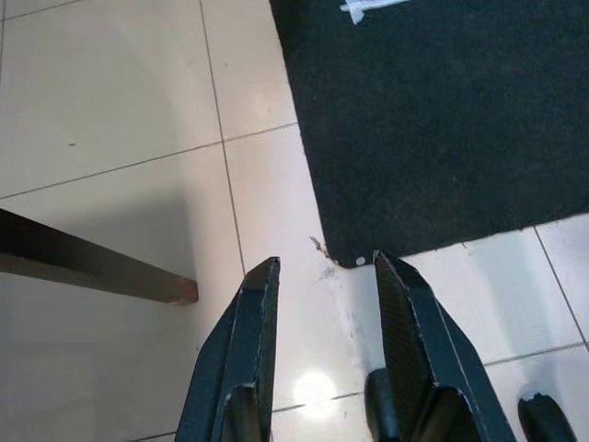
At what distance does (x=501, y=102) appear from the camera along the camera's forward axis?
76.4 cm

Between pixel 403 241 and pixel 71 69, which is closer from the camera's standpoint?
pixel 403 241

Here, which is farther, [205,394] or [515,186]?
[515,186]

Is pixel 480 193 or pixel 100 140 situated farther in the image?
pixel 100 140

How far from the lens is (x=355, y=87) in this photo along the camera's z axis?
81.6 cm

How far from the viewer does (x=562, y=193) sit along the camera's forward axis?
0.693 meters

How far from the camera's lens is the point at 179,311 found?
713 mm

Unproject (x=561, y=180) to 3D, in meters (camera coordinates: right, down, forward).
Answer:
(0.494, -0.077, 0.700)

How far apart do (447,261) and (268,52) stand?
611mm

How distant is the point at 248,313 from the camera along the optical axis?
81 millimetres

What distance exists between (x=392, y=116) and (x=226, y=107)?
0.363m

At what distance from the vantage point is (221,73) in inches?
34.41

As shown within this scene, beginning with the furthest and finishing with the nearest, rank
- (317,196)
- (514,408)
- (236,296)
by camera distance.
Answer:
1. (317,196)
2. (514,408)
3. (236,296)

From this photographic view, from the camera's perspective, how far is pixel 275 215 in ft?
2.458

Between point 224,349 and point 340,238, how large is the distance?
2.130 feet

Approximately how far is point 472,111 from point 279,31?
476mm

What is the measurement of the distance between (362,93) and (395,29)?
7.26 inches

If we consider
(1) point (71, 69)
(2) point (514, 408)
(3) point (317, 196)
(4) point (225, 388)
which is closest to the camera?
(4) point (225, 388)

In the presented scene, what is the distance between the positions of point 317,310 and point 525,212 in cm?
42.3

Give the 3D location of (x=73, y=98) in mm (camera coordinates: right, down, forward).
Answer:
(-536, -298, 899)

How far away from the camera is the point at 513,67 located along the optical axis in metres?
0.785

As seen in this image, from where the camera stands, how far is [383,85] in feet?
2.653

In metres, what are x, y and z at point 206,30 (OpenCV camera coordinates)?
(-0.221, -0.467, 0.916)
